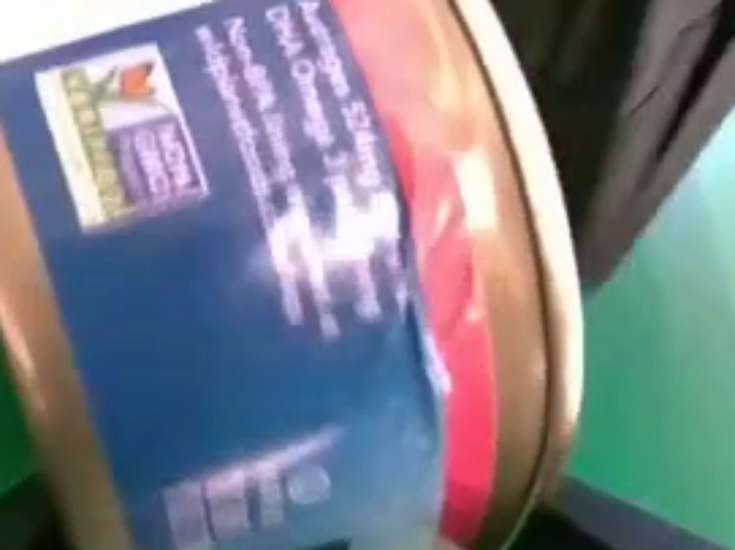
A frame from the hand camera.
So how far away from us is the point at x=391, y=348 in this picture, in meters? The point at x=391, y=348 sits 0.071 meters from the camera.
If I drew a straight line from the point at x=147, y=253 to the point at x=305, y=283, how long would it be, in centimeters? Between the point at x=147, y=253 and the point at x=305, y=283, the distance is 1.2 centimeters.
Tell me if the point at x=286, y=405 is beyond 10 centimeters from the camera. no
